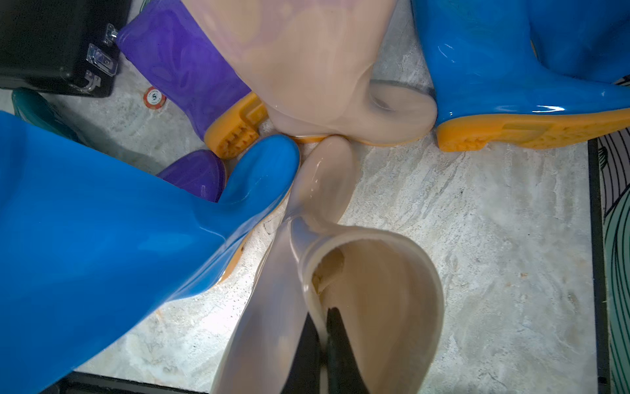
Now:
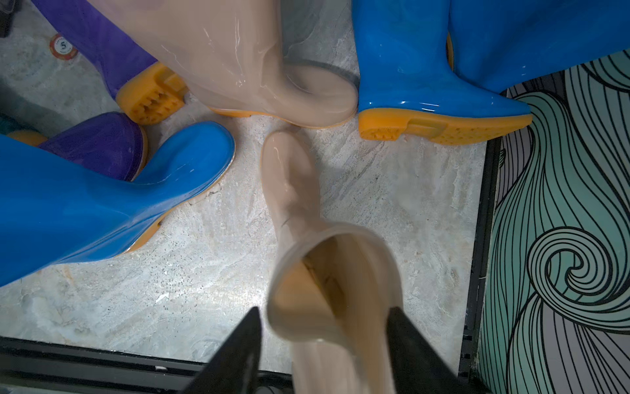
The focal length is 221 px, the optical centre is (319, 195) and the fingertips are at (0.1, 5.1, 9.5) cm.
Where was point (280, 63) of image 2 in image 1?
[368, 82]
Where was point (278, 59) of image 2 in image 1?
[368, 78]
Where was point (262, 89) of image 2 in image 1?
[348, 110]
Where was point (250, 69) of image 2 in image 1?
[343, 90]
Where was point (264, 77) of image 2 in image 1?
[353, 98]
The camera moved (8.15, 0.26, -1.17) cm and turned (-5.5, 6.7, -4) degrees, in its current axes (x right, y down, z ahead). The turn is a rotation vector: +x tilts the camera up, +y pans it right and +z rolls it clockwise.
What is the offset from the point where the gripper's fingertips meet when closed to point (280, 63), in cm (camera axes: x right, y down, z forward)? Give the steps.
In image 1: (368, 82)
Lens distortion: small
Without the rotation = (368, 82) rotated by (5.5, -6.7, 4) degrees = (352, 60)
Shift in x = 352 - 280 = 72 px
Pixels from centre = 352 - 319 = 33 px
Depth = (focal length * move right - pixels from centre * move ahead) / shift = (221 * 8.15 - 33 * (-1.17)) / 72 = (1801.15 - (-38.61)) / 72 = 1839.76 / 72 = 25.6 cm
Right of the camera: about -4.5 cm
Down from the camera: about -14.2 cm
From the fingertips = (right, down, depth) - fingertips = (-4.5, -14.2, 25.6) - (0.1, 5.1, 9.5) = (-4.6, -19.3, 16.1) cm
Is that point where the fingertips would close? no
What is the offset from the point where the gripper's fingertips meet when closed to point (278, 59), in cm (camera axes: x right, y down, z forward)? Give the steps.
In image 1: (368, 78)
Lens distortion: small
Without the rotation = (368, 78) rotated by (5.5, -6.7, 4) degrees = (352, 55)
Shift in x = 352 - 278 = 74 px
Pixels from centre = 352 - 319 = 33 px
Depth = (focal length * move right - pixels from centre * move ahead) / shift = (221 * 8.15 - 33 * (-1.17)) / 74 = (1801.15 - (-38.61)) / 74 = 1839.76 / 74 = 24.9 cm
Right of the camera: about -4.6 cm
Down from the camera: about -14.3 cm
From the fingertips = (right, down, depth) - fingertips = (-4.6, -14.3, 24.9) - (0.1, 5.1, 9.5) = (-4.7, -19.4, 15.4) cm
Is that point where the fingertips would close? no
